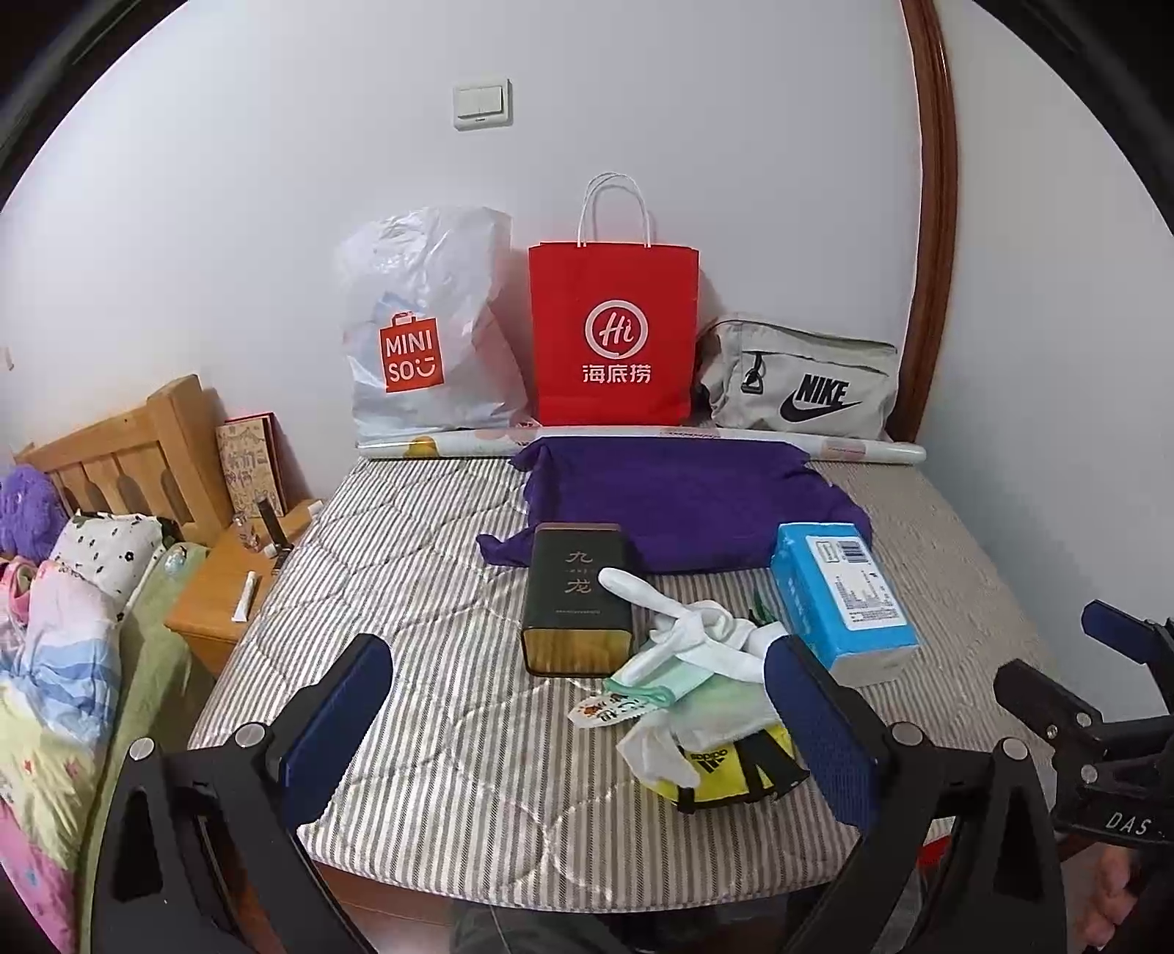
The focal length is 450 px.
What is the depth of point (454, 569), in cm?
44.2
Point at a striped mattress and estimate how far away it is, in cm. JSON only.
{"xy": [456, 749], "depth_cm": 28.8}
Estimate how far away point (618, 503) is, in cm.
52.1
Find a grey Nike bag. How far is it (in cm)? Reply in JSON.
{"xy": [800, 382], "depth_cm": 59.0}
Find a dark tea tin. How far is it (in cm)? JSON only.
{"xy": [577, 599], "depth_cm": 32.5}
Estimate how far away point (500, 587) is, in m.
0.423
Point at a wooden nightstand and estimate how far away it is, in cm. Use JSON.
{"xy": [221, 588], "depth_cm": 62.0}
